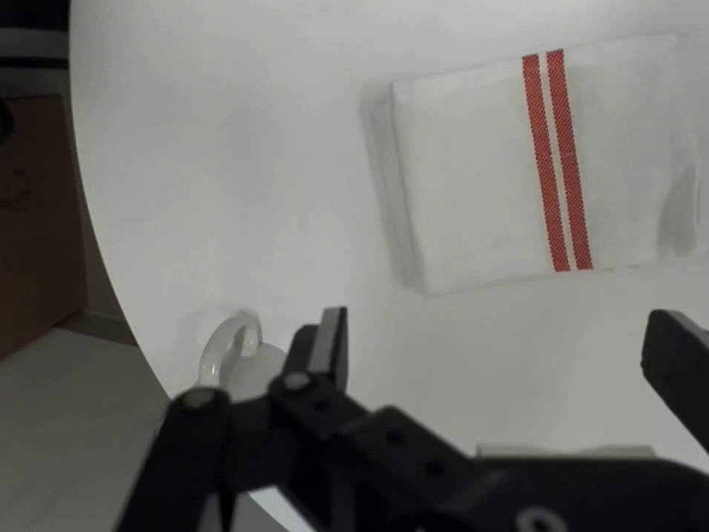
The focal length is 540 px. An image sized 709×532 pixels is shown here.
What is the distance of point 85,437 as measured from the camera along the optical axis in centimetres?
119.4

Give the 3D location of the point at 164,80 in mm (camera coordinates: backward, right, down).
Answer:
(-426, -144, -142)

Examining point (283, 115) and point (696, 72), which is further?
point (283, 115)

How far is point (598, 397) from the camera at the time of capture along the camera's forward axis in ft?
1.335

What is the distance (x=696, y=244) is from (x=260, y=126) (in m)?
0.315

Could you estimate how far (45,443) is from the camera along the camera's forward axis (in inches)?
46.18

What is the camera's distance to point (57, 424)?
1.217 m

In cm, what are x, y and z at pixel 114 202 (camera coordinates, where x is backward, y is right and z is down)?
(-47.6, -20.2, -5.4)

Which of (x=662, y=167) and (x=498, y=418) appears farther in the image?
(x=498, y=418)

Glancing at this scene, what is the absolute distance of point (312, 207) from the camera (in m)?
0.424

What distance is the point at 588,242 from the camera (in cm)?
35.8

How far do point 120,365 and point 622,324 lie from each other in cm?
129.1

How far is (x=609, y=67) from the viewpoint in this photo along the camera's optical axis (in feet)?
1.072

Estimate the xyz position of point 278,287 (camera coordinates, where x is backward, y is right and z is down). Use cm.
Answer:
(-45.7, -6.2, 1.8)

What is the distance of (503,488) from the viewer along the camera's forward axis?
0.077 metres

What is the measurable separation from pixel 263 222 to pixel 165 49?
0.478 feet

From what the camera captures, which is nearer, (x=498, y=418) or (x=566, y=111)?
(x=566, y=111)

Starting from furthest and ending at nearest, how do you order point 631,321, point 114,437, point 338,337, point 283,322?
1. point 114,437
2. point 283,322
3. point 631,321
4. point 338,337

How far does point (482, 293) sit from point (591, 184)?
11.3cm

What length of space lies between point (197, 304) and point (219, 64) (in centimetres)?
20.3

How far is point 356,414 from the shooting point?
10.4 centimetres

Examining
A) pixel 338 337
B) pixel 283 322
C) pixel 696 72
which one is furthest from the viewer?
pixel 283 322

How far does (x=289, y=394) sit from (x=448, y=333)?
327 millimetres
